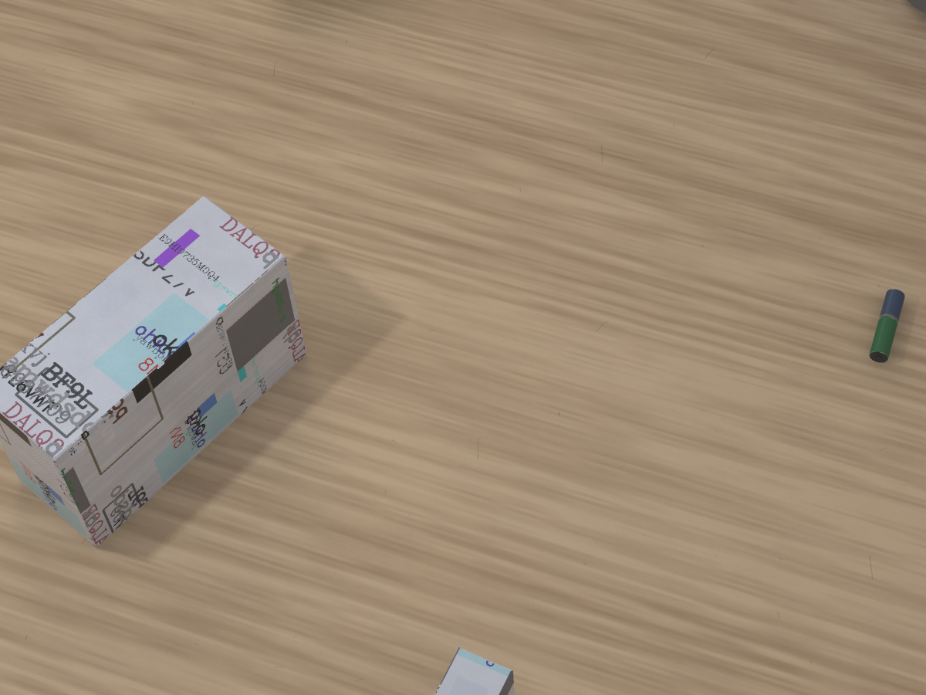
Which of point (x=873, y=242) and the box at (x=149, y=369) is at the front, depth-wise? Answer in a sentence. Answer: Checking point (x=873, y=242) against the box at (x=149, y=369), the one with less depth is the box at (x=149, y=369).
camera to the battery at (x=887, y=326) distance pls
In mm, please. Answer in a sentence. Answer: Measured from the camera, the battery at (x=887, y=326) is 996 mm away.
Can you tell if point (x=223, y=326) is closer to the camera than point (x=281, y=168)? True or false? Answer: true
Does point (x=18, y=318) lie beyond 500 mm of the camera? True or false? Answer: true
